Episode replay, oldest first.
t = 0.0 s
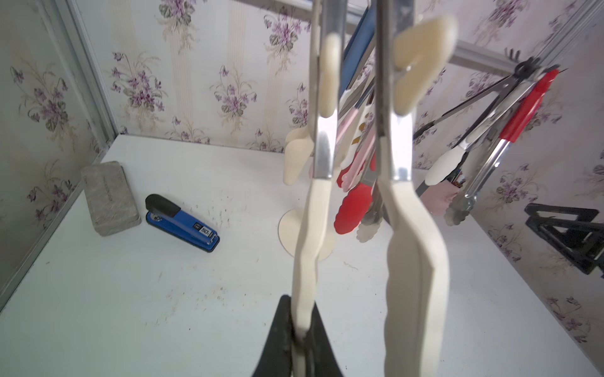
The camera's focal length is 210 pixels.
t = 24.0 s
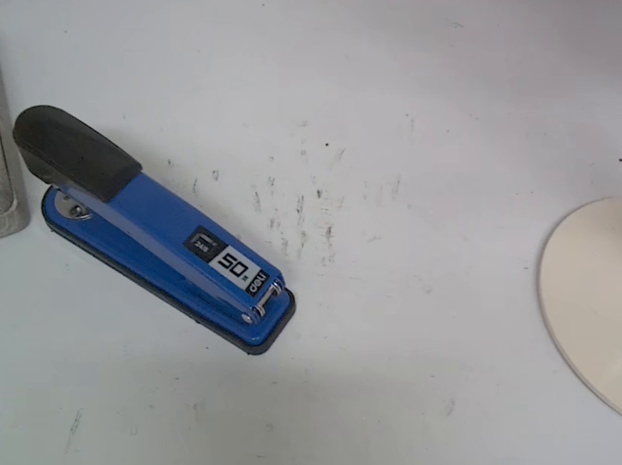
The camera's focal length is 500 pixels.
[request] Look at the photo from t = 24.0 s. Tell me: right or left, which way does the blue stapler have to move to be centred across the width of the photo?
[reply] right
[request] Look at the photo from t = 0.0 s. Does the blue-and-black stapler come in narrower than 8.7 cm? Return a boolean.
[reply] true
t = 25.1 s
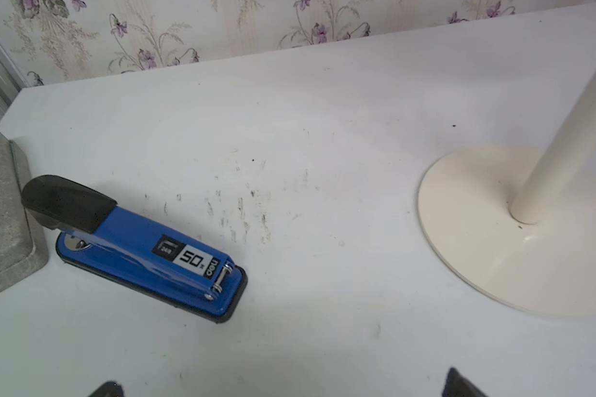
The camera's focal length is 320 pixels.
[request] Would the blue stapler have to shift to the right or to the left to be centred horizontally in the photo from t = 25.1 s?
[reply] right
